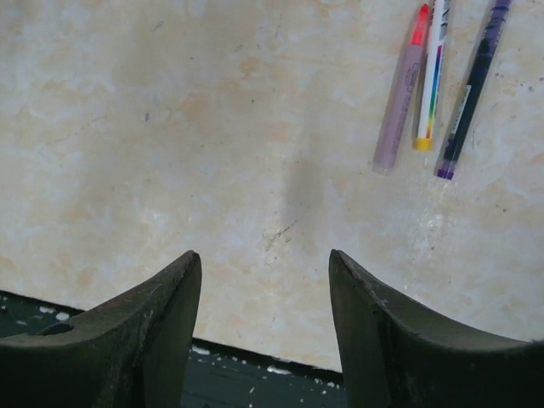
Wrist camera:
3D distance between pixel <86, 144> and pixel <57, 59>: 67 millimeters.
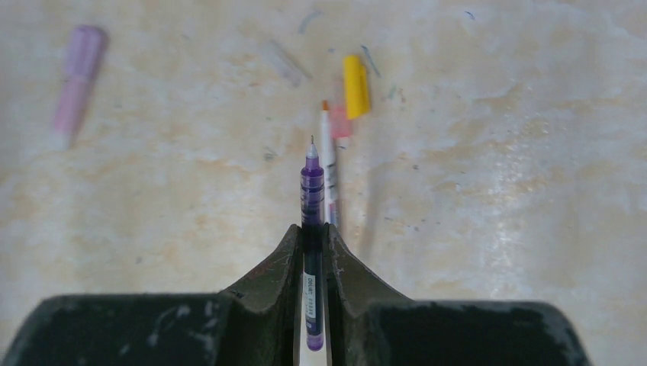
3D distance between pixel <573, 220> and pixel <0, 218>: 537 millimeters.
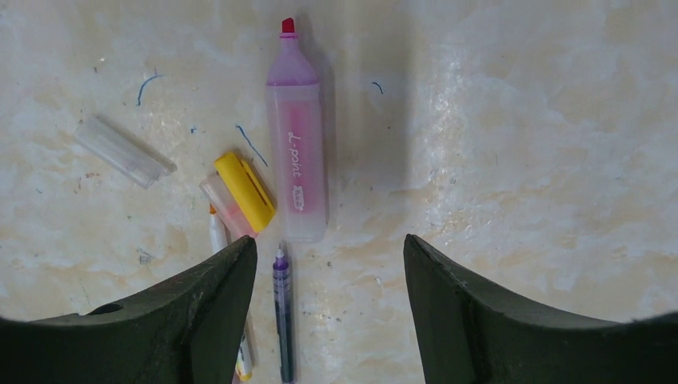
3D distance between pixel <233, 34> and pixel <45, 154>: 121 millimeters.
